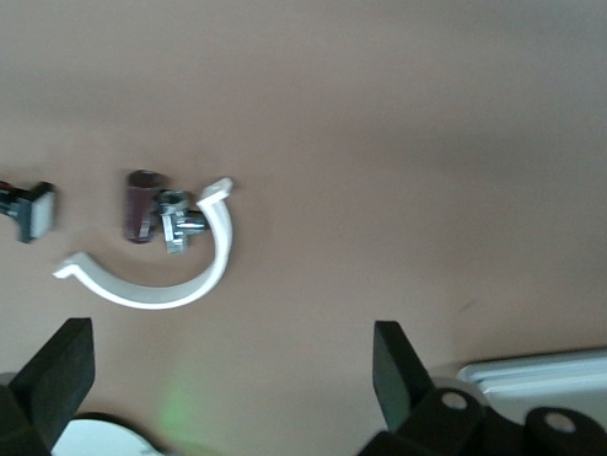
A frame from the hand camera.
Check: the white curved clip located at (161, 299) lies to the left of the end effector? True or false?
true
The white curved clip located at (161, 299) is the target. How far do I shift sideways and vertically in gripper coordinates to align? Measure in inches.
left by 3.6 / down by 3.8
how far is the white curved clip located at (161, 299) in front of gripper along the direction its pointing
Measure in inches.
11.7
